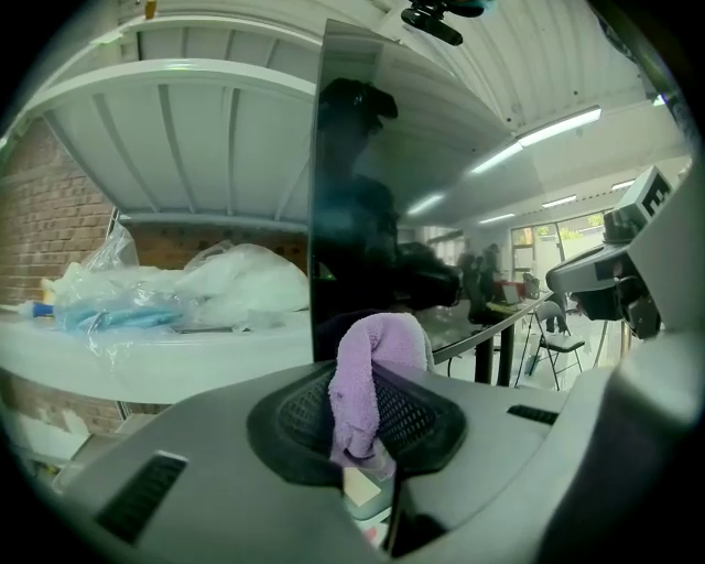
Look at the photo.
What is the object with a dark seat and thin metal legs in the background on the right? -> A folding chair
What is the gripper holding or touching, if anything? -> It is holding a fuzzy cloth that looks light purple.
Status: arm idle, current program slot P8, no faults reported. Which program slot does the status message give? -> P8
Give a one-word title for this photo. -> Workshop
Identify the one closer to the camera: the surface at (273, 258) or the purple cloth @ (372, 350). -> The purple cloth @ (372, 350)
